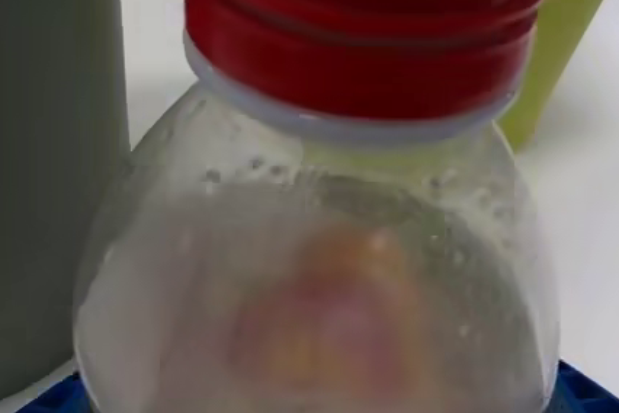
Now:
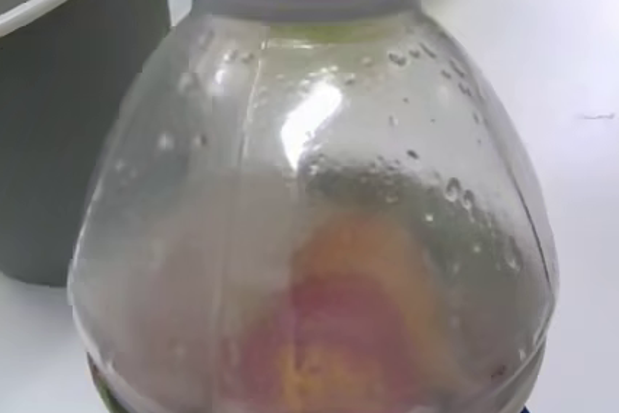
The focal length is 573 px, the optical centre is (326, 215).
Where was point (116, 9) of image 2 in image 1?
out of view
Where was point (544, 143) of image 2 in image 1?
out of view
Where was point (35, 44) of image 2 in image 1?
out of view
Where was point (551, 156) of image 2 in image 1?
out of view
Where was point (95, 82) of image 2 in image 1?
out of view
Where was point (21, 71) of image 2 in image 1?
out of view
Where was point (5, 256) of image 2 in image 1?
out of view
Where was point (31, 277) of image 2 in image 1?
out of view
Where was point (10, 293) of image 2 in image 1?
out of view
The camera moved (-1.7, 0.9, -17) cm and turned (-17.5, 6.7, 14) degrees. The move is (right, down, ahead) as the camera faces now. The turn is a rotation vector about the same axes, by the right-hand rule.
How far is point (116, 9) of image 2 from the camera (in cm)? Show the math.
Same point in image 1: out of view, so can't triangulate
Depth by eye: about 22.2 cm
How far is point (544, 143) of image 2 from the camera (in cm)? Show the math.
Same point in image 1: out of view, so can't triangulate
Depth by eye: about 43.3 cm
